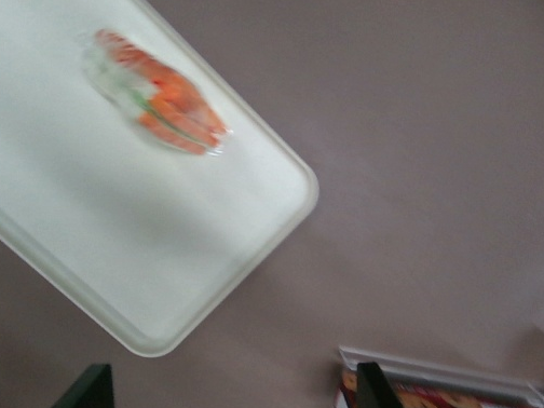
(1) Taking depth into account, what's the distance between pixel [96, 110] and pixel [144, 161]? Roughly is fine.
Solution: 7 cm
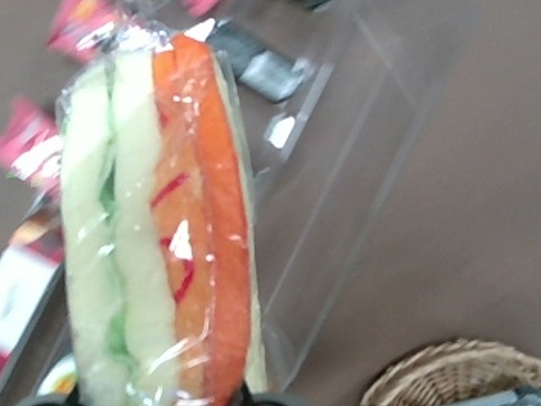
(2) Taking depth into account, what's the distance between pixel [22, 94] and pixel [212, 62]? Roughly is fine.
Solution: 41 cm
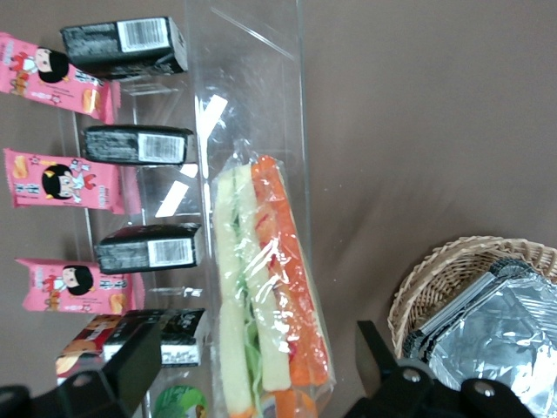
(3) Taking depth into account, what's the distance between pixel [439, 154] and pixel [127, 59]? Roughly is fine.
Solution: 33 cm
